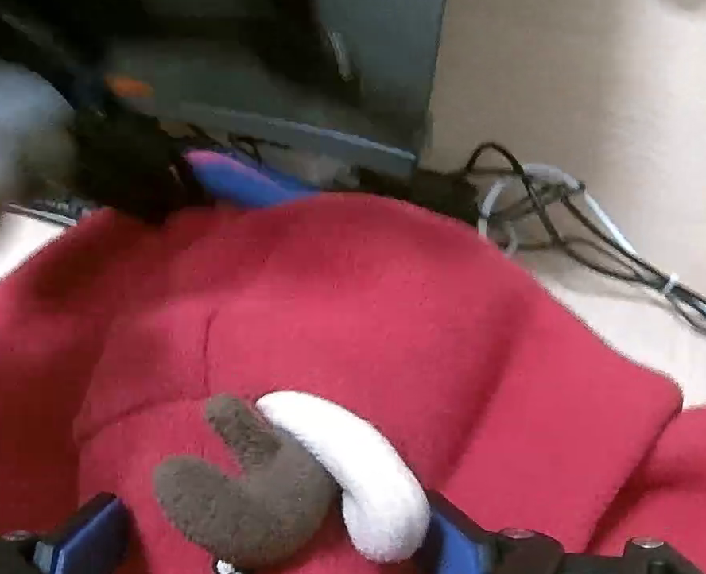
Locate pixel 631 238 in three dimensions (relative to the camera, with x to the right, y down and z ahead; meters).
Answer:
(0.248, -0.050, 0.487)

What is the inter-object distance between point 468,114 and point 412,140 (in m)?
0.205

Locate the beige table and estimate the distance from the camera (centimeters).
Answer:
[614, 92], 45.7 centimeters

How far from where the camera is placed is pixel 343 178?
580mm

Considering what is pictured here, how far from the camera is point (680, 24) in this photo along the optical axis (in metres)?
0.403

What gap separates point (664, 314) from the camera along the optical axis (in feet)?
1.491

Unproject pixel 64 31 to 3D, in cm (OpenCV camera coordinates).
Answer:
(-8.0, -7.8, 14.8)

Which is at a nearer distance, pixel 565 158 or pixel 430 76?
pixel 430 76

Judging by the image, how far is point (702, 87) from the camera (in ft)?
1.352

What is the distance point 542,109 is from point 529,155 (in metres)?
0.045

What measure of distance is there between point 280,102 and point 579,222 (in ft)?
0.875

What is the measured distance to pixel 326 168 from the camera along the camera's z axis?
0.590 m

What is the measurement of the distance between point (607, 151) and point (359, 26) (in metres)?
0.250

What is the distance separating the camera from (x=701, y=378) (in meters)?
0.376

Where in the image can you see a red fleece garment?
(336, 323)

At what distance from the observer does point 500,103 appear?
51.6cm

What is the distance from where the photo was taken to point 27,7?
0.140 metres
